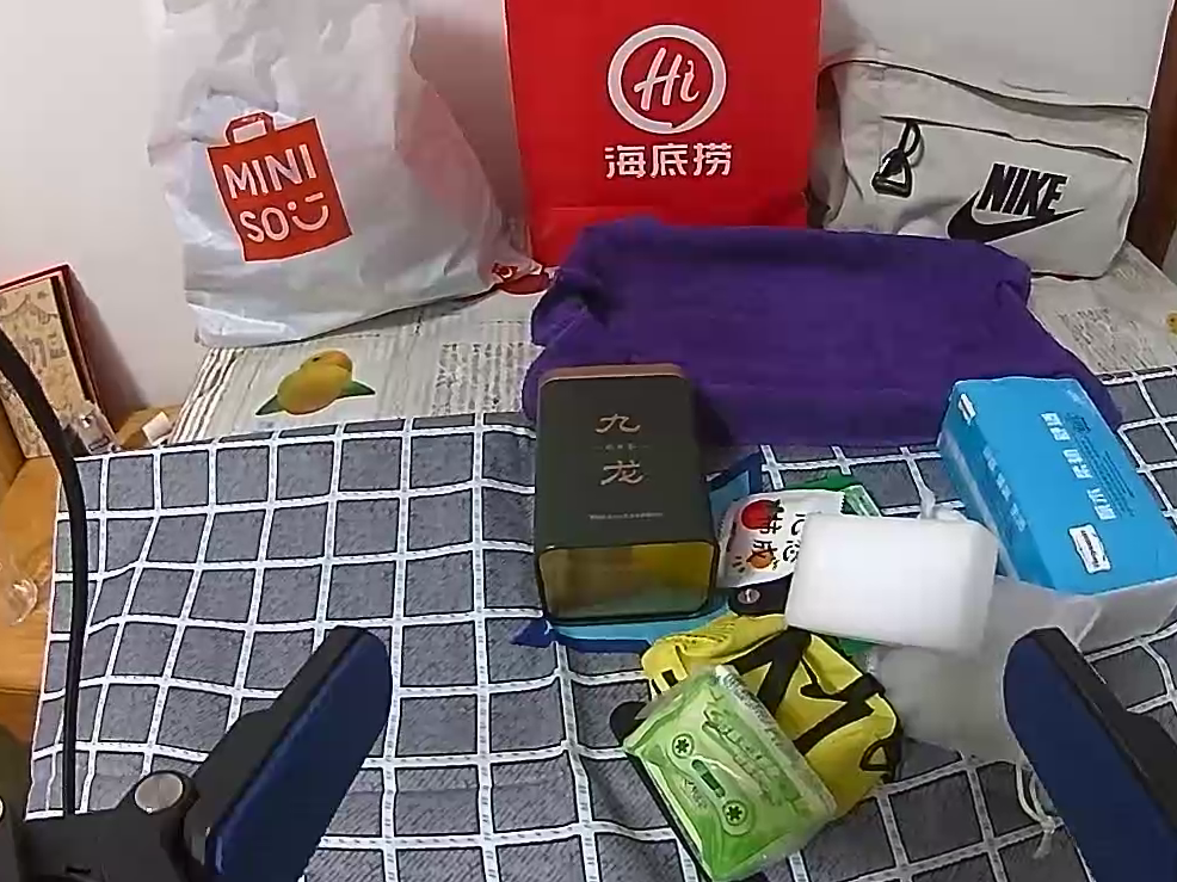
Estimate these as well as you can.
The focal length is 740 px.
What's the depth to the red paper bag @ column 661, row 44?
Approximately 474 millimeters.
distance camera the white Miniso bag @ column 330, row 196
Maybe 416 millimeters.
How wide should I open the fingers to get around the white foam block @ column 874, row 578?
Best guess: 51 millimeters.
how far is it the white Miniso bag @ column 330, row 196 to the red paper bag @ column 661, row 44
About 252 millimeters apart.
